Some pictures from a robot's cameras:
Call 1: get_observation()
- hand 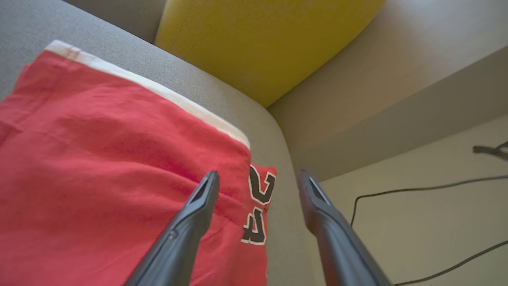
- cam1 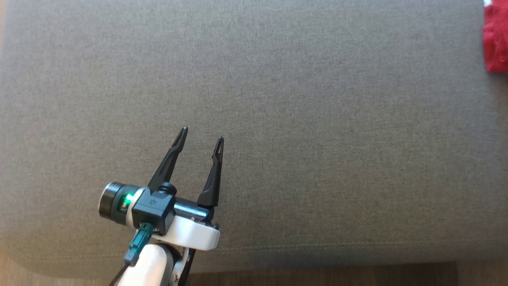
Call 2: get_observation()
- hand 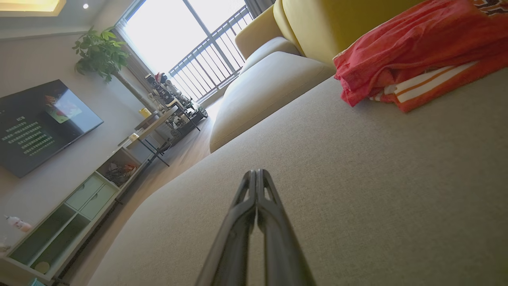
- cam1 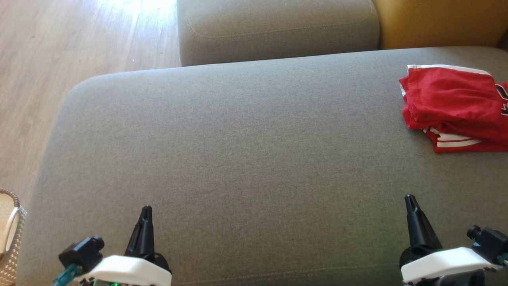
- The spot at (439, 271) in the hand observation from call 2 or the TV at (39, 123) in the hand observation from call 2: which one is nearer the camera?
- That would be the spot at (439, 271) in the hand observation from call 2.
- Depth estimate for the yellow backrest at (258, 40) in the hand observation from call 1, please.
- Around 38cm.
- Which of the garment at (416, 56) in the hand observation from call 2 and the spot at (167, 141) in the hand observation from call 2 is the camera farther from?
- The spot at (167, 141) in the hand observation from call 2 is further.
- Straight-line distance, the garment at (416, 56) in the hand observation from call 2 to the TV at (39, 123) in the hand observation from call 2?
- That's roughly 321cm.
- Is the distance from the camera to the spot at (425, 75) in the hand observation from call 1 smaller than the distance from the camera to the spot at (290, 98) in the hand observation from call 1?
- yes
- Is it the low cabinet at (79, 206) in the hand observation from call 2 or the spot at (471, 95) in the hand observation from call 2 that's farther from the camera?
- the low cabinet at (79, 206) in the hand observation from call 2
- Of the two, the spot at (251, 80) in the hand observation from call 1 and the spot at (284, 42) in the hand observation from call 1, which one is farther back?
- The spot at (251, 80) in the hand observation from call 1 sits farther back.
